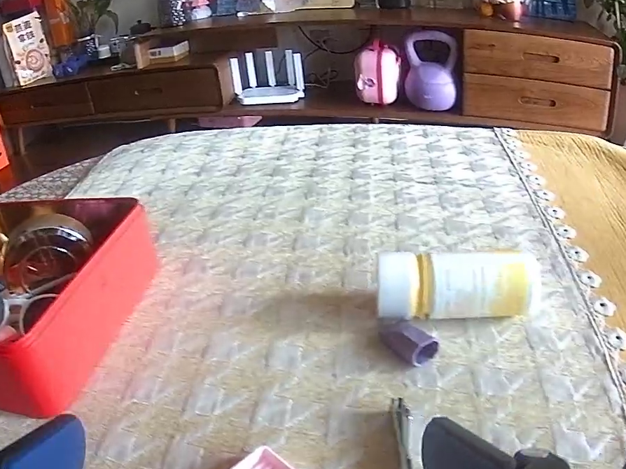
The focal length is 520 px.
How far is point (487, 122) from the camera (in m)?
1.503
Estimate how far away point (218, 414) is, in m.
0.304
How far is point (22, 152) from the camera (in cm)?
225.6
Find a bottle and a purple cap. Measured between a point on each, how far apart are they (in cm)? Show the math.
Bottle: at (440, 284), depth ≈ 31.5 cm
Purple cap: at (412, 344), depth ≈ 30.6 cm
Difference across the image ≈ 4.2 cm
Depth difference = 31.5 − 30.6 = 0.9 cm
Straight-line distance = √(difference across the image² + depth difference²) = √(4.2² + 0.9²) = 4.3 cm
